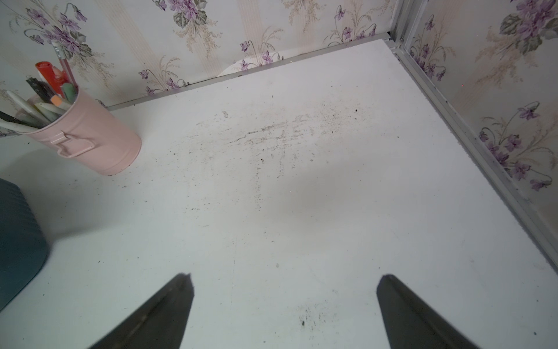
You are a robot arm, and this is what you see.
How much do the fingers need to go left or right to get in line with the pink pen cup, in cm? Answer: 29.3 centimetres left.
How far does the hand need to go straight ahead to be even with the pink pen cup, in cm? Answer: 22.1 centimetres.
